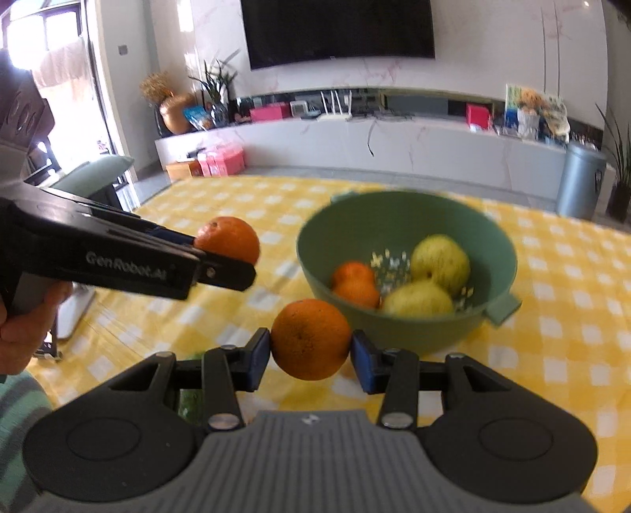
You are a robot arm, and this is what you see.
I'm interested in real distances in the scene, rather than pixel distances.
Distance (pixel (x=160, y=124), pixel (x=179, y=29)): 3 feet.
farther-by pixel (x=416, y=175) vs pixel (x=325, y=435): 5 feet.
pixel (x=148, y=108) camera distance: 7 feet.
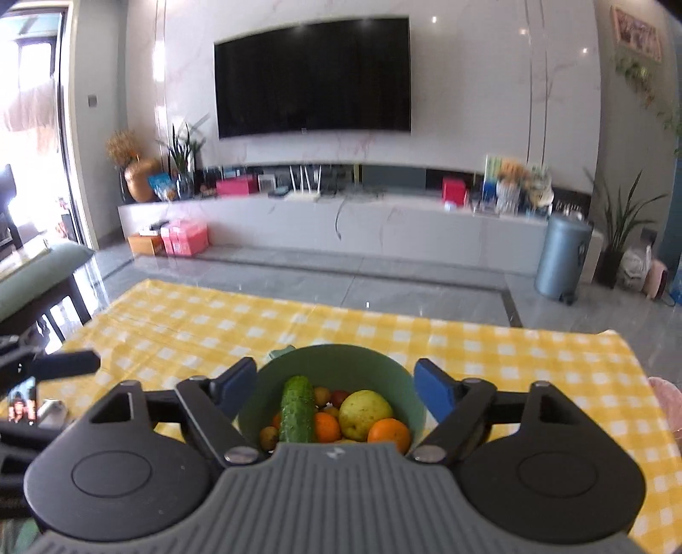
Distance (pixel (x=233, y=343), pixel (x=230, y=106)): 6 feet.
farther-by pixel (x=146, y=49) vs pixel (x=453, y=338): 4 feet.
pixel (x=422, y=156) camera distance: 5 feet.
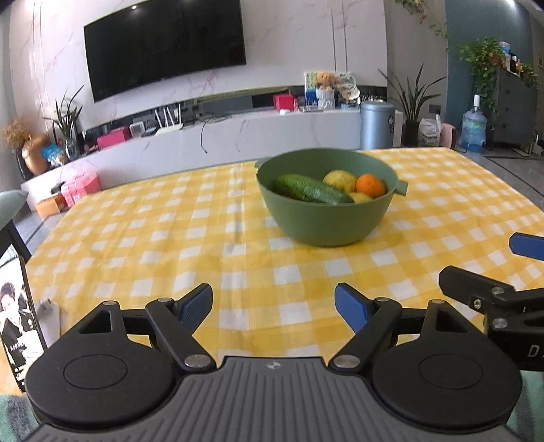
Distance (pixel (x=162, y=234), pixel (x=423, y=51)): 8 feet.
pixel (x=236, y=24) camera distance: 4 feet.
